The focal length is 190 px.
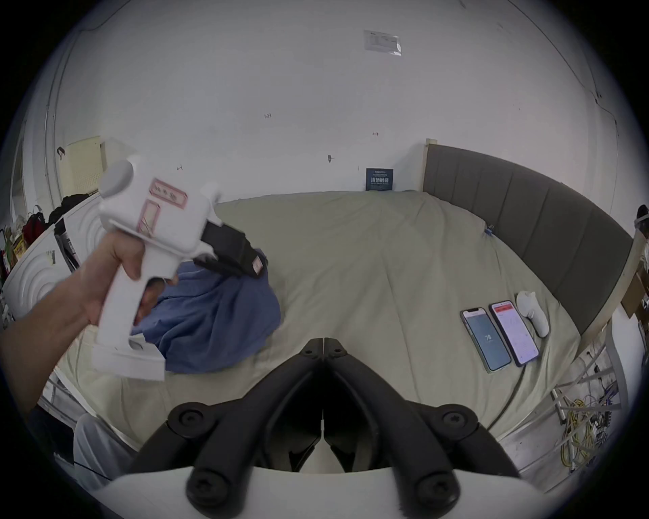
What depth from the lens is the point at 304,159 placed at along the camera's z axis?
1007 millimetres

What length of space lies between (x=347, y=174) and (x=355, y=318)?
0.967 m

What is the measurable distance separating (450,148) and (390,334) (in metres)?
0.947

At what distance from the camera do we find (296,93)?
0.784 m

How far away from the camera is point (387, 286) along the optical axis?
0.393m

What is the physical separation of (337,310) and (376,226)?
0.371 meters

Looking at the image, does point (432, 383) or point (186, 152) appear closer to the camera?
point (432, 383)

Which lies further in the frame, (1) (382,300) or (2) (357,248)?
(2) (357,248)

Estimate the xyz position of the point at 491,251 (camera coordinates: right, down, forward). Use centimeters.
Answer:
(52.6, -2.7, 45.6)

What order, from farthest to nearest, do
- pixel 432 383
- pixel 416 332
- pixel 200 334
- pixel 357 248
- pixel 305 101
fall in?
pixel 305 101 > pixel 357 248 > pixel 416 332 > pixel 200 334 > pixel 432 383

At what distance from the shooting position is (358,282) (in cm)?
40.5

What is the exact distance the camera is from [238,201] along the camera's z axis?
955 millimetres

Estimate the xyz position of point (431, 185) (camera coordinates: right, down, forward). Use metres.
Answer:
(0.600, -0.417, 0.917)

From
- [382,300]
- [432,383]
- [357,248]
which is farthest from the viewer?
[357,248]

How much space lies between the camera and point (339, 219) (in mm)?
675

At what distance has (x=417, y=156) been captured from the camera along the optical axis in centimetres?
100.5

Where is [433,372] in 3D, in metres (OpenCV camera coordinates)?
(0.170, 0.175, 0.234)

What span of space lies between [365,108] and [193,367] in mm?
1279

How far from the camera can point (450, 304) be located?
0.338m

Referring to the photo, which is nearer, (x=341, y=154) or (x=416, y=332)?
(x=416, y=332)

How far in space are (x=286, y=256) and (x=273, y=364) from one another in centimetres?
28.9

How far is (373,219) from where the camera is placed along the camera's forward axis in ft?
2.164

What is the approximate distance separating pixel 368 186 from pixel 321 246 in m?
0.782
